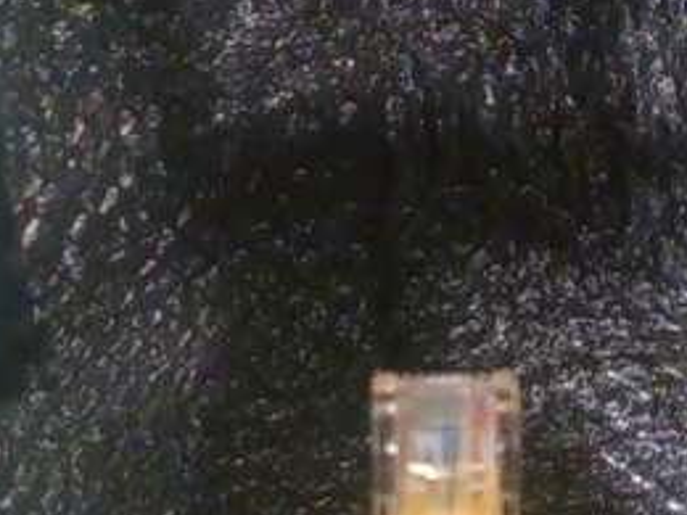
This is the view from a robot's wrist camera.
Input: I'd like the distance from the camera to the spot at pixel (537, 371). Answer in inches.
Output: 15.9 inches
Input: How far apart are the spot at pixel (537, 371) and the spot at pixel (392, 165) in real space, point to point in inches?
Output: 2.5 inches
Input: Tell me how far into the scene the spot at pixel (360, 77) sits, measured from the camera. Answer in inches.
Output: 16.5 inches
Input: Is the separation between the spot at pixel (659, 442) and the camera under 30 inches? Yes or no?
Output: yes
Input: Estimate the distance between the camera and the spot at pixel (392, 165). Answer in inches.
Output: 16.3 inches
